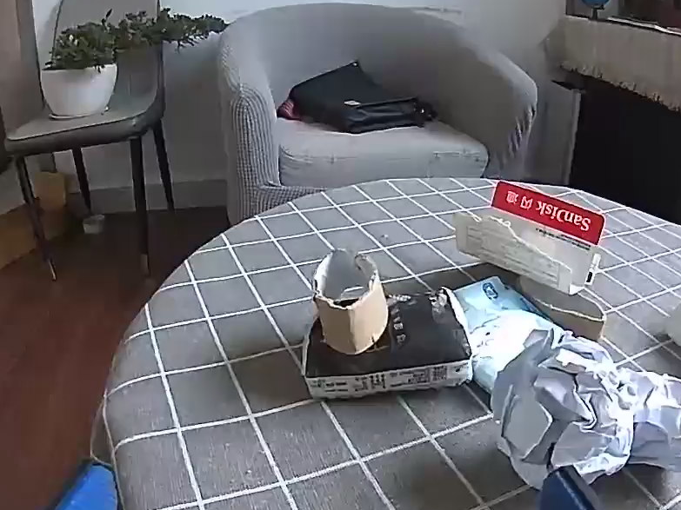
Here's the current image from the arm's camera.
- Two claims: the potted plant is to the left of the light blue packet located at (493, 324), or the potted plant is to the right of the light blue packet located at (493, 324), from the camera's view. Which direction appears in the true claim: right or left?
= left
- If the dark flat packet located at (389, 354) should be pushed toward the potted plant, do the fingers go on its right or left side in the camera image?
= right
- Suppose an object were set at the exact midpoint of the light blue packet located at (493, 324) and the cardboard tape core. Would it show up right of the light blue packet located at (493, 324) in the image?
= no
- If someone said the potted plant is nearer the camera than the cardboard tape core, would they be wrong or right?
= wrong
